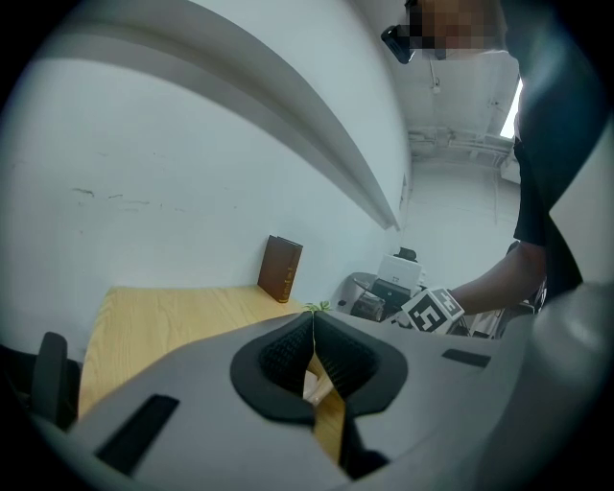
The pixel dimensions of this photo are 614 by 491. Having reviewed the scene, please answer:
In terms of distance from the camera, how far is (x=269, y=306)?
18.20 inches

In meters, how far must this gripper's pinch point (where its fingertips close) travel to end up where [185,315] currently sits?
0.377

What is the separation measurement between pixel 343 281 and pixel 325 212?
75.7 centimetres

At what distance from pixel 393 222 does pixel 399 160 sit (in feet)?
2.968

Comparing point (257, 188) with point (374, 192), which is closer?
point (257, 188)

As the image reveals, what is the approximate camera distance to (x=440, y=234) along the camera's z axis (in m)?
2.130

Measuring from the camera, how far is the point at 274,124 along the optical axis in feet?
1.496

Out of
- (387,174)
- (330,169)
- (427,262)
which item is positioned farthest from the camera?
(427,262)

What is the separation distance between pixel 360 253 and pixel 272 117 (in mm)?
1358

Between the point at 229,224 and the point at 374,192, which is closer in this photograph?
the point at 229,224

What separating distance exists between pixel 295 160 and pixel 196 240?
495 mm

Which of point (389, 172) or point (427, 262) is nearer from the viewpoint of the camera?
point (389, 172)

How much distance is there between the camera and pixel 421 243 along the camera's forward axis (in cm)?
234.8

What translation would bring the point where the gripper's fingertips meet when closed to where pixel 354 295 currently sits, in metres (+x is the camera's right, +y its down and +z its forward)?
(0.562, 0.609, 1.606)

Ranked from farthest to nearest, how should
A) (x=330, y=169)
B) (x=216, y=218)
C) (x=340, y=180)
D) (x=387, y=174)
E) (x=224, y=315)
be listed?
(x=387, y=174) → (x=340, y=180) → (x=330, y=169) → (x=216, y=218) → (x=224, y=315)

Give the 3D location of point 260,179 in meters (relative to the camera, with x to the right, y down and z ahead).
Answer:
(-0.177, -0.232, 0.487)

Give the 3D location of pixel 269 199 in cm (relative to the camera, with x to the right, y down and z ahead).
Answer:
(-15.5, -16.9, 53.8)

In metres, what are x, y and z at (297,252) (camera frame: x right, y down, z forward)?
(-0.039, 0.033, 0.497)

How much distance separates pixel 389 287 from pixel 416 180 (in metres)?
2.789

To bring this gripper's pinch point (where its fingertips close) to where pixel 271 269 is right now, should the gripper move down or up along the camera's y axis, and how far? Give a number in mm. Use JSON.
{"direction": "down", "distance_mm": 50}

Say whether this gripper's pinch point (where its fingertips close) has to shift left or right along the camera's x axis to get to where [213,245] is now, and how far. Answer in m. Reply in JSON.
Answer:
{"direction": "left", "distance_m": 0.319}

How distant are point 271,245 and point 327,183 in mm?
487

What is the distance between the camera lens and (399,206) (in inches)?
75.15

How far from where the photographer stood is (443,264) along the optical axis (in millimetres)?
2056

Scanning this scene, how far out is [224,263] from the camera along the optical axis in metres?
0.461

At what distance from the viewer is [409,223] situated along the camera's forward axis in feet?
8.254

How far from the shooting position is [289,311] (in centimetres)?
47.0
